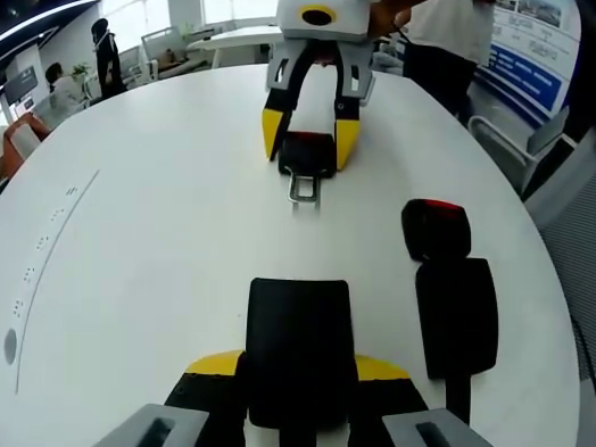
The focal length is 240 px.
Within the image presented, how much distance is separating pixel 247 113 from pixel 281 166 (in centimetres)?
15.8

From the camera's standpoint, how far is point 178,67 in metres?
1.913

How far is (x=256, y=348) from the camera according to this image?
0.096 metres

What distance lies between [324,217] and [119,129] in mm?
407

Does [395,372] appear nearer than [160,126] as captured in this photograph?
Yes

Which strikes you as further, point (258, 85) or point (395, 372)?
point (258, 85)

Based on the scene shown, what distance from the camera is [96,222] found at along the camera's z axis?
18.1 cm

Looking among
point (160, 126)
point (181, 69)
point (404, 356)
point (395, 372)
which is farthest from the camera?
point (181, 69)

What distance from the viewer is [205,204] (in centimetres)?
19.4

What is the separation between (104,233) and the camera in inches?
6.78

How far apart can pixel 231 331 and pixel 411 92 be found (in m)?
0.555

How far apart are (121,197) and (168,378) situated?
19.0 cm

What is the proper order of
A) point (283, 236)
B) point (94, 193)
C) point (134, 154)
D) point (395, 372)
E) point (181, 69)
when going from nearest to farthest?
point (395, 372)
point (283, 236)
point (94, 193)
point (134, 154)
point (181, 69)

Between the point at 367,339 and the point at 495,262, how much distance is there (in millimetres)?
145

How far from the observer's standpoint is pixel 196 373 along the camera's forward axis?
7.6 centimetres

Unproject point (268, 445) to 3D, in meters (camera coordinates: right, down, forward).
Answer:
(-0.015, 0.113, 0.084)

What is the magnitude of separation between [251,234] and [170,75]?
103.93 inches

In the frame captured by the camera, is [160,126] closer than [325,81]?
Yes

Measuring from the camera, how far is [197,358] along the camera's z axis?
0.374 ft

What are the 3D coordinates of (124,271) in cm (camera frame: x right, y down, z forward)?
(-13.4, 3.4, 14.9)

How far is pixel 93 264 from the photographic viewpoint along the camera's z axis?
15.1 centimetres

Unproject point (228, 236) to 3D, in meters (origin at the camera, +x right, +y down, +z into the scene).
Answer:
(-0.051, 0.009, 0.173)

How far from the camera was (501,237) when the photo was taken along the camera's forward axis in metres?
0.180
